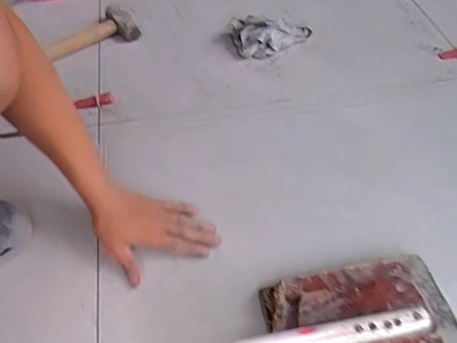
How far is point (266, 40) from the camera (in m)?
0.81
